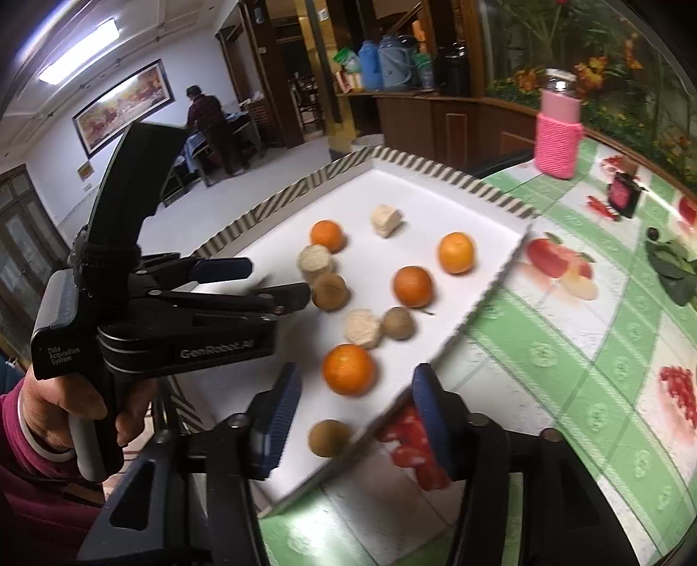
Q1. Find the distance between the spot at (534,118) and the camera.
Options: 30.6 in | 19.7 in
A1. 30.6 in

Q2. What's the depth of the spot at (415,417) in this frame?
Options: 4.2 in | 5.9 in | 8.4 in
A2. 5.9 in

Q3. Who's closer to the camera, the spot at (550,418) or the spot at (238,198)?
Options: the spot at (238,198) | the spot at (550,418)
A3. the spot at (550,418)

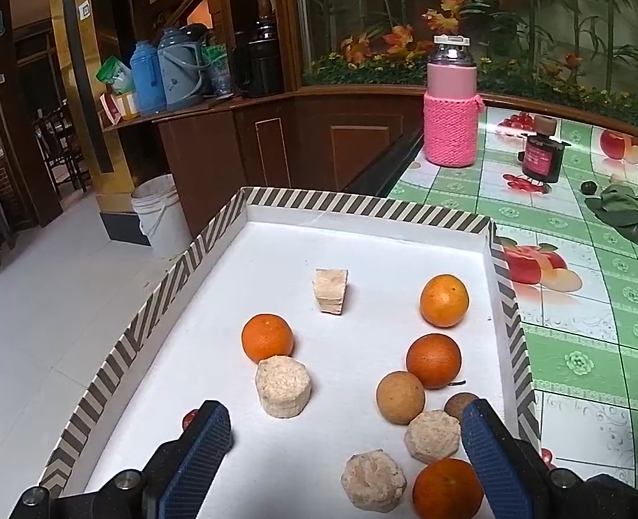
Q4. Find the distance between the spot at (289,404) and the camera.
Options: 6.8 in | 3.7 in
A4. 6.8 in

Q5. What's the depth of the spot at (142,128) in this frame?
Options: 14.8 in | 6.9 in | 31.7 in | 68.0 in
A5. 68.0 in

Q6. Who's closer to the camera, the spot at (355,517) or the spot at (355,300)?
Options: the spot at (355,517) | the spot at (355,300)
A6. the spot at (355,517)

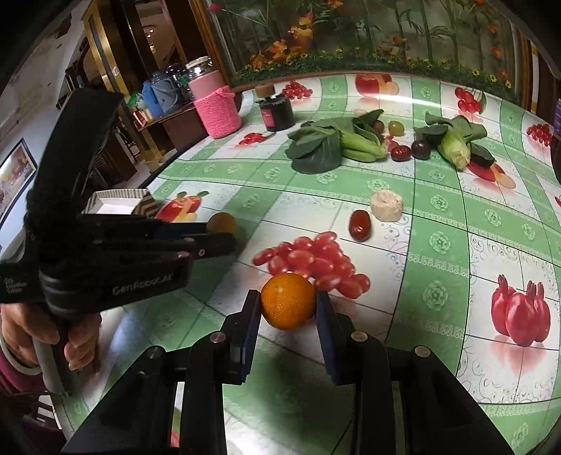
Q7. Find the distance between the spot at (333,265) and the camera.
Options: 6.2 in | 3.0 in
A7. 6.2 in

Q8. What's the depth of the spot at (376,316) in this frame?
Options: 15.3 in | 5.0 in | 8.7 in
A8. 5.0 in

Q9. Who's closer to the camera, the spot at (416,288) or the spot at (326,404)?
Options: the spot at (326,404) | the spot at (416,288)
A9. the spot at (326,404)

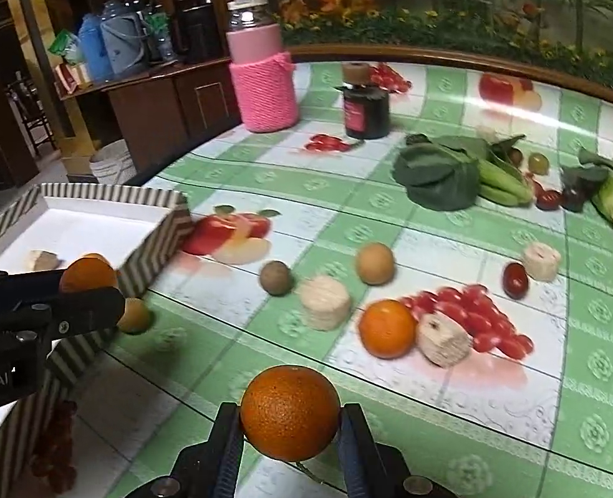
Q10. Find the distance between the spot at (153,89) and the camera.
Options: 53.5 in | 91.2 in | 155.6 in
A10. 53.5 in

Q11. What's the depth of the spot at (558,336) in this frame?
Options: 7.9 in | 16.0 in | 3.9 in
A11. 7.9 in

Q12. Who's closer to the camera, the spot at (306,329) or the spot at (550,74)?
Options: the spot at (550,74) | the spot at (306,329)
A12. the spot at (306,329)

